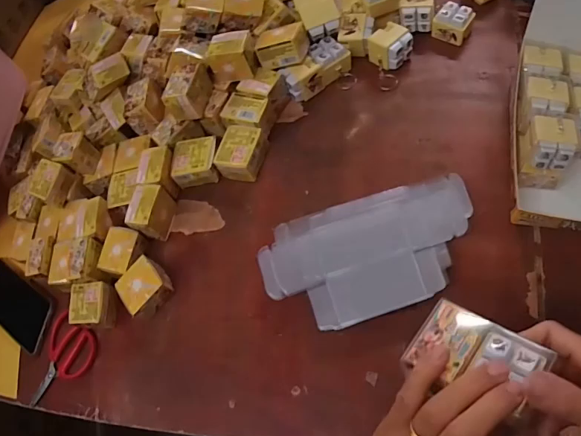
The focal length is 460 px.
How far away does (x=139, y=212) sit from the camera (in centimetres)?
49.0

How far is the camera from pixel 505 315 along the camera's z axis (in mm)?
403

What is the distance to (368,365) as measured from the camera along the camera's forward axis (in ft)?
1.346

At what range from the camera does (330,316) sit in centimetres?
41.8

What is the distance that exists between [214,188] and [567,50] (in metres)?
0.430

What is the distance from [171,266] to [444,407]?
369 mm

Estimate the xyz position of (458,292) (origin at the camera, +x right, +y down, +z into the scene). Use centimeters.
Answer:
(16.2, 7.1, 41.5)

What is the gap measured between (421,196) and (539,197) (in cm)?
13.1

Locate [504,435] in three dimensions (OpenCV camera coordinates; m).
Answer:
(0.131, 0.139, 0.244)

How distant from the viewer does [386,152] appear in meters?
0.509

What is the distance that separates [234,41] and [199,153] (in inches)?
5.07

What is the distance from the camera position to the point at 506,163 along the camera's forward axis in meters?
0.469

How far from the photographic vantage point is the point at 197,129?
55.2 centimetres

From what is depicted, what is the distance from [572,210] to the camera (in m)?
0.410

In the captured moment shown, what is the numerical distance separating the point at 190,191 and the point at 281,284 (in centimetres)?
18.5

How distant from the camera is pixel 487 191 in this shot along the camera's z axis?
45.7cm

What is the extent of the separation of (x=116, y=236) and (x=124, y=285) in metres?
0.059

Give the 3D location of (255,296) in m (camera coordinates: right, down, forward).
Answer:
(-0.038, 0.079, 0.471)
